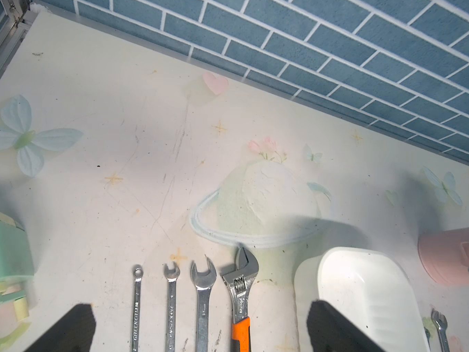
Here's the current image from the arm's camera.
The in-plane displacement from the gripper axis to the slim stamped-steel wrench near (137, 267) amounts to 3.2 inches left and 5.8 inches down.
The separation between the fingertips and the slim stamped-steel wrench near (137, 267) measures 8.9 inches.
